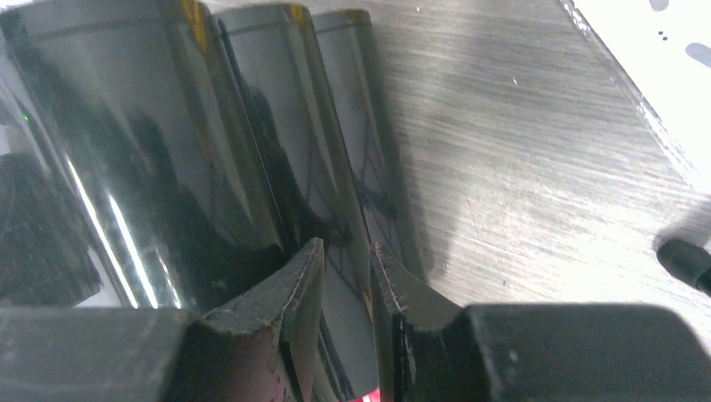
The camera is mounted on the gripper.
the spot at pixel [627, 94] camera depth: 17.8 cm
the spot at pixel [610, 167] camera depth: 19.3 cm
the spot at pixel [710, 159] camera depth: 17.1 cm
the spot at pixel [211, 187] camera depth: 11.1 cm
